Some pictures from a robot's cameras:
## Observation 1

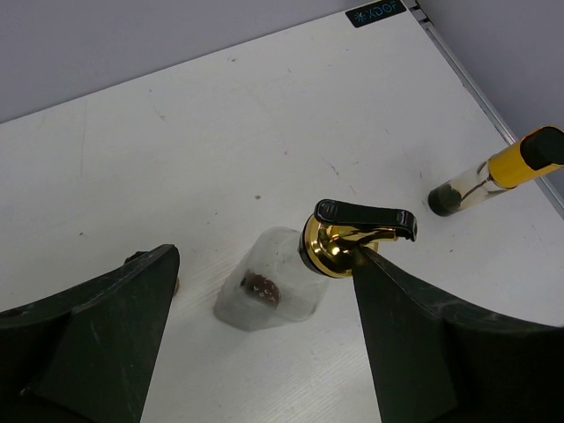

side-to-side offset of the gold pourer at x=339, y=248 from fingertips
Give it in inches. Right by 1.3 in.
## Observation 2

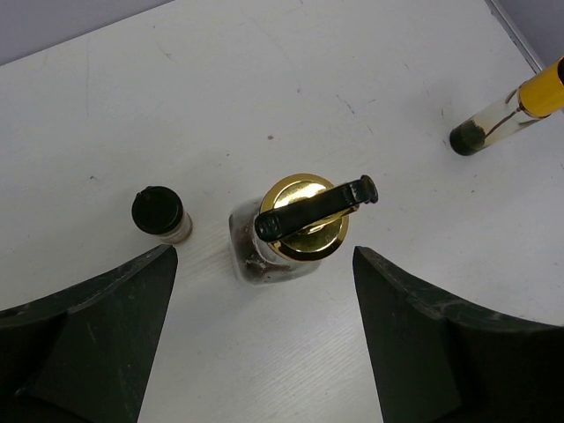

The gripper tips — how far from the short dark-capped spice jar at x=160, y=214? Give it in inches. 6.4 in.
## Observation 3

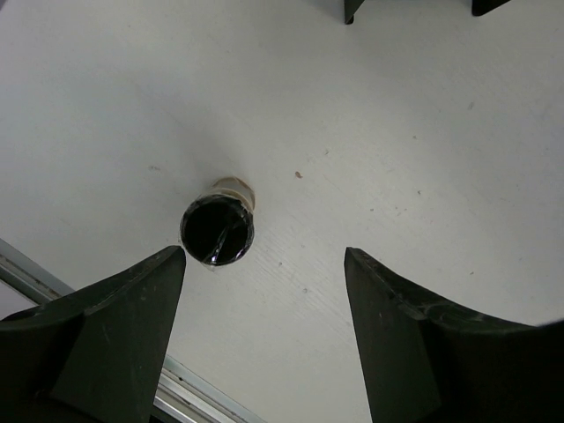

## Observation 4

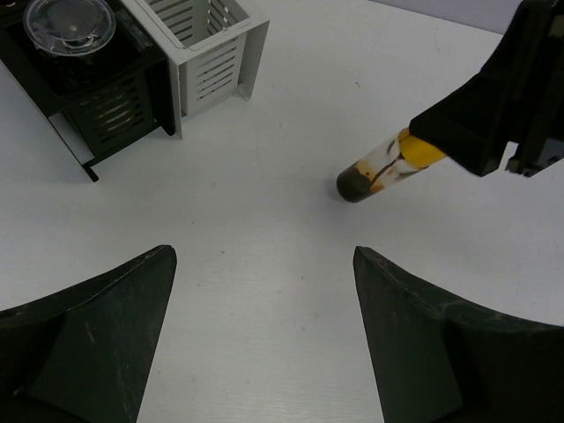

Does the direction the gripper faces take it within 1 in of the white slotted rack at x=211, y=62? No.
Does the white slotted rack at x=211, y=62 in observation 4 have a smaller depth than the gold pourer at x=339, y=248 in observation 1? No.
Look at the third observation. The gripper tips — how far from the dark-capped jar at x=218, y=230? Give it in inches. 2.0 in.
